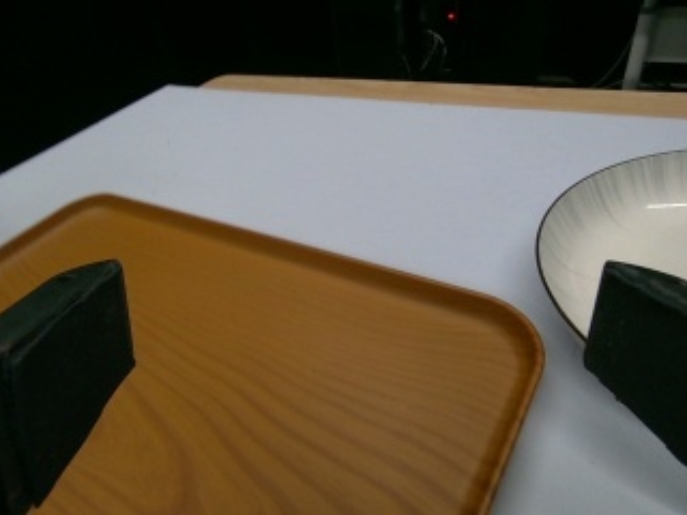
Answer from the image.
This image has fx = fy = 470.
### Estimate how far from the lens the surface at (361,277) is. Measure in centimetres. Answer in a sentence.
The surface at (361,277) is at a depth of 26.1 cm.

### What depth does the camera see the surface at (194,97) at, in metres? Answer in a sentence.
The estimated depth of the surface at (194,97) from the camera is 0.569 m.

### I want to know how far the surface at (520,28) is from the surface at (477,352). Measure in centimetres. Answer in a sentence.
A string stretched from the surface at (520,28) to the surface at (477,352) would measure 163.1 cm.

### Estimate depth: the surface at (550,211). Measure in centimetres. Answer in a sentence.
The distance from the camera to the surface at (550,211) is 23.6 cm.

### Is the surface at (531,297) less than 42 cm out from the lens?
yes

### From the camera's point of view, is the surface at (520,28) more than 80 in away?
no

